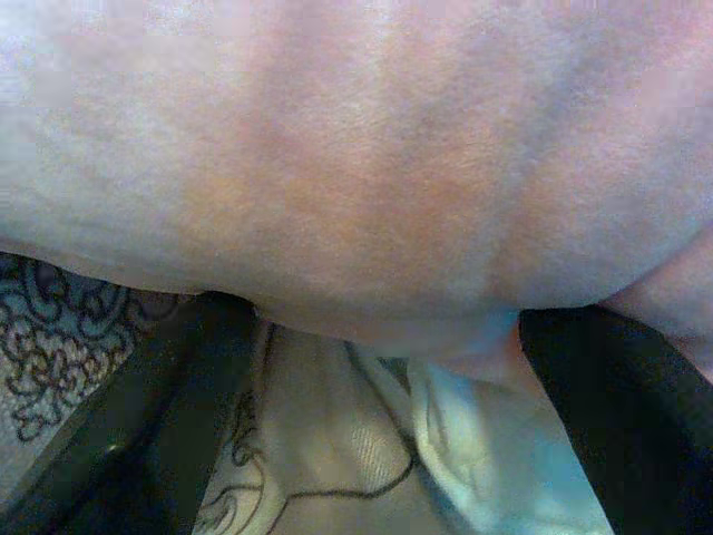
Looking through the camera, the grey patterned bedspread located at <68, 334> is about 10.9 centimetres away.
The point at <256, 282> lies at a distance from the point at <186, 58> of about 3.6 centimetres.
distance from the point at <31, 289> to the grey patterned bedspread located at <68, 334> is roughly 1.4 centimetres
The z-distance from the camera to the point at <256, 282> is 7.8 centimetres.
